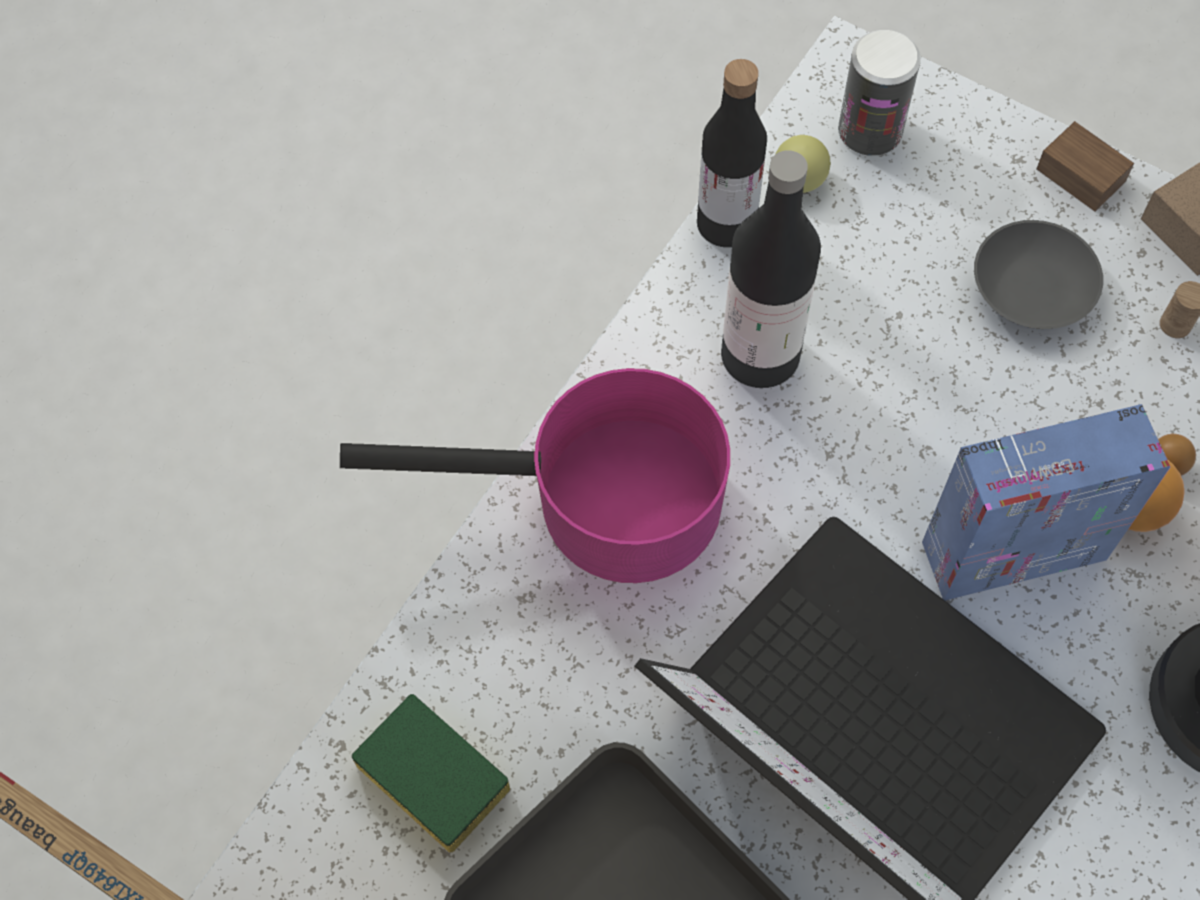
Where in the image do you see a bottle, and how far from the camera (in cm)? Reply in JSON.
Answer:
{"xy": [731, 157], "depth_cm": 151.0}

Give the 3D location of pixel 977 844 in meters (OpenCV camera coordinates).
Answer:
(0.311, 0.325, 1.364)

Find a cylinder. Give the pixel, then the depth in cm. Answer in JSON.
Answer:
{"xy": [1182, 310], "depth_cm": 154.6}

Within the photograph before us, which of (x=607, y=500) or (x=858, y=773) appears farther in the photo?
(x=607, y=500)

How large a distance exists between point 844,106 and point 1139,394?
0.402 metres

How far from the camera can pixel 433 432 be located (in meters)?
2.584

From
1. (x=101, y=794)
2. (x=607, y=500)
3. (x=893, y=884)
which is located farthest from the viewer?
(x=101, y=794)

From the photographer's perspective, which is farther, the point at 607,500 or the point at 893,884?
the point at 607,500

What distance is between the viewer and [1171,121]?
2828 mm

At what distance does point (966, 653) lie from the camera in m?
1.437

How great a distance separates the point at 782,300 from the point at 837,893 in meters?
0.498

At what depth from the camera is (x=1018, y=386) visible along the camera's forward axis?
1.565m

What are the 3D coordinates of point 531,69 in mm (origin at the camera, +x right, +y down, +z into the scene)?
(-120, -665, 2895)

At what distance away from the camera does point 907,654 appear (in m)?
1.437

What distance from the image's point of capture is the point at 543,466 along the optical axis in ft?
4.874

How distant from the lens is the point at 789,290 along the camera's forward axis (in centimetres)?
141.4

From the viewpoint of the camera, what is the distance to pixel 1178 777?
139.8cm

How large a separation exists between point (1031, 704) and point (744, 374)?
0.395 metres

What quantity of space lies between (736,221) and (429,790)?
24.21 inches
